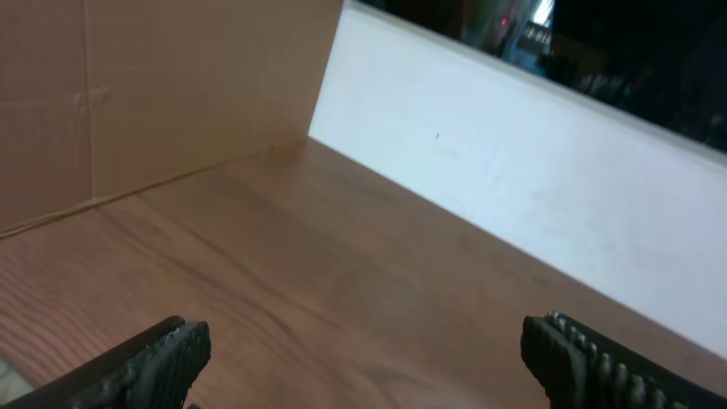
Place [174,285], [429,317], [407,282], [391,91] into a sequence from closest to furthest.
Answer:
[174,285], [429,317], [407,282], [391,91]

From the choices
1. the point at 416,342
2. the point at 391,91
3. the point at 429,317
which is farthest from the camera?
the point at 391,91

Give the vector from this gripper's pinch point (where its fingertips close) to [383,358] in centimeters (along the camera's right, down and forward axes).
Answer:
(2.5, 18.4, 42.6)

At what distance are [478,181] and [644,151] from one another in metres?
0.343

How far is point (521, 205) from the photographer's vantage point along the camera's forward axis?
89.6 centimetres

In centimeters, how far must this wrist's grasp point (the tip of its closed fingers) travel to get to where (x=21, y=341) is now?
48.4

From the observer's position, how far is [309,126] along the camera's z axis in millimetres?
1063

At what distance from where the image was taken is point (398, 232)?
80.9 centimetres

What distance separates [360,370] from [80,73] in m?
0.532

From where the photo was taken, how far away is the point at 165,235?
1.904ft

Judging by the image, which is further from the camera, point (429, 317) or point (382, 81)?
point (382, 81)

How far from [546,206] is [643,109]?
0.277 metres

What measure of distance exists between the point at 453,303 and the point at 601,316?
381 millimetres

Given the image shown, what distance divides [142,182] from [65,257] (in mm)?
189

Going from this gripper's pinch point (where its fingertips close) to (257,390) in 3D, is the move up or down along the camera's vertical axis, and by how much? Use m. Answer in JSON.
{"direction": "down", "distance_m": 0.183}

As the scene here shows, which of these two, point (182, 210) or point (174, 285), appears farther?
point (182, 210)

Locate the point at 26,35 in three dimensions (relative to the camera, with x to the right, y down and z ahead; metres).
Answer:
(-0.375, -0.186, 0.403)

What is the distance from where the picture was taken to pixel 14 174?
460mm

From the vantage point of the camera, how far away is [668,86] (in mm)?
743

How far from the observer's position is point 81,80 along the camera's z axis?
47.3cm

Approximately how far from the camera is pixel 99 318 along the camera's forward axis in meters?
0.436

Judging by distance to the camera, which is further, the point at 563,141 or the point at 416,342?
the point at 563,141

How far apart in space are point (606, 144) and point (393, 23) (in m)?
0.548

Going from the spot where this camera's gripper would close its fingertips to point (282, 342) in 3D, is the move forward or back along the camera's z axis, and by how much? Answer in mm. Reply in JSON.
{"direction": "forward", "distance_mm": 395}

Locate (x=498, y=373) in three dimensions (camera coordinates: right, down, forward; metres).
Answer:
(0.204, 0.262, 0.568)

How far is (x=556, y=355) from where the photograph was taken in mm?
83

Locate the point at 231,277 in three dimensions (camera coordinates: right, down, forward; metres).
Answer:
(-0.204, 0.110, 0.555)
